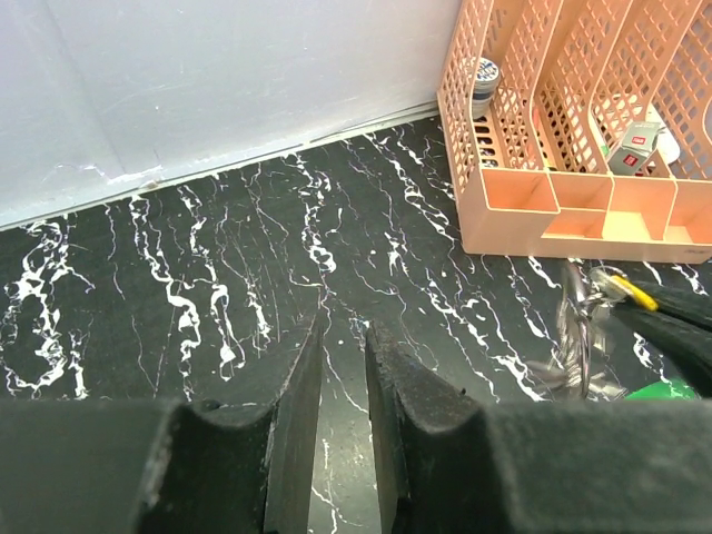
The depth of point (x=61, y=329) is 18.1 inches.
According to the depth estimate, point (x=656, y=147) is 21.5 inches from the camera.
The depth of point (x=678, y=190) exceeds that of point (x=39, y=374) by 3.9 inches.
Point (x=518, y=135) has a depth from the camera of 23.3 inches.
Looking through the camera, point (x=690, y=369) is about 6.8 inches away.
